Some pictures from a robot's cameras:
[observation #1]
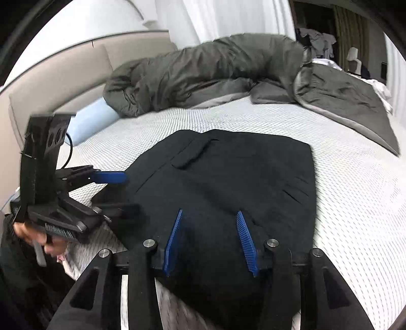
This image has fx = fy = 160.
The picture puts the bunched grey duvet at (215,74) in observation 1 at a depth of 0.55 m.
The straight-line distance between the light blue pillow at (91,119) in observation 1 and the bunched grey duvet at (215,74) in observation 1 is 0.61 m.
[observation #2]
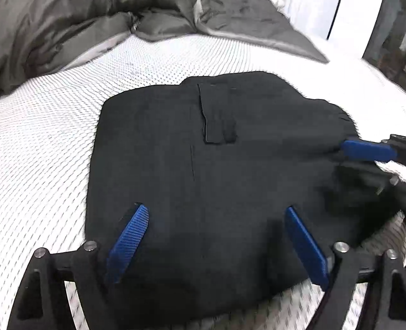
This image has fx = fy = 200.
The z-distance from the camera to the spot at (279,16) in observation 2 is 0.77 m.
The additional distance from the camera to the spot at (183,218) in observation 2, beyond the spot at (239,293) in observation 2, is 0.03 m.
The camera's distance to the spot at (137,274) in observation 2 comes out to 0.11 m.
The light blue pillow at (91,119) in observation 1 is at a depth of 0.56 m.
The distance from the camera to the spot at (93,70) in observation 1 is 0.84 m.
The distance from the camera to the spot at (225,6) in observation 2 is 0.66 m.
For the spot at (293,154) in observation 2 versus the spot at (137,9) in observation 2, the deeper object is the spot at (137,9) in observation 2.
